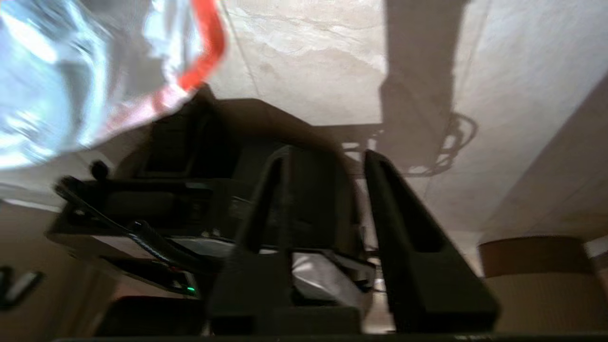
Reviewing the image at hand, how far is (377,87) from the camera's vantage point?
0.46m

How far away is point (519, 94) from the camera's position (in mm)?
438

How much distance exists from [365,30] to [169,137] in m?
0.30

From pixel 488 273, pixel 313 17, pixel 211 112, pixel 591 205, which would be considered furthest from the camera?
pixel 488 273

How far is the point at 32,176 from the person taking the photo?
0.82m

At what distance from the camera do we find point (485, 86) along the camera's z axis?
43.5cm

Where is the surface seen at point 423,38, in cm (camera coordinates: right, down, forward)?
(15.0, -16.4, 38.1)

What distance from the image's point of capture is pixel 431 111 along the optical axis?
48.6 cm

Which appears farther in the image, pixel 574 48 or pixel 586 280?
pixel 586 280

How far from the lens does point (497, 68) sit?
0.41 meters

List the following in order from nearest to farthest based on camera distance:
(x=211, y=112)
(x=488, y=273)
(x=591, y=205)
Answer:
(x=211, y=112)
(x=591, y=205)
(x=488, y=273)

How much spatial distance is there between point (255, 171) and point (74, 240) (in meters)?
0.25

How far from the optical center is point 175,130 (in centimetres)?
44.2

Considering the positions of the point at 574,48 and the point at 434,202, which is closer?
the point at 574,48

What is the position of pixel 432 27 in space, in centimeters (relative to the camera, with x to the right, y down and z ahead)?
(15.5, -17.2, 36.7)

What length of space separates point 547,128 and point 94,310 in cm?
121.3

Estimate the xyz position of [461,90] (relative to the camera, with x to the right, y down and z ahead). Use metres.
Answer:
(0.231, -0.117, 0.445)

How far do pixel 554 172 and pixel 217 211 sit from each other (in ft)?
2.09

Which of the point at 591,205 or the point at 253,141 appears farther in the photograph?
the point at 591,205

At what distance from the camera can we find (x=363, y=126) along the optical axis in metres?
0.53

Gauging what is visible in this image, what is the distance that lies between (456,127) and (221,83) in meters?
0.39

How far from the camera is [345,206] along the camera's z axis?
556 mm

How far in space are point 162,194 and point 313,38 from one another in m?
0.28
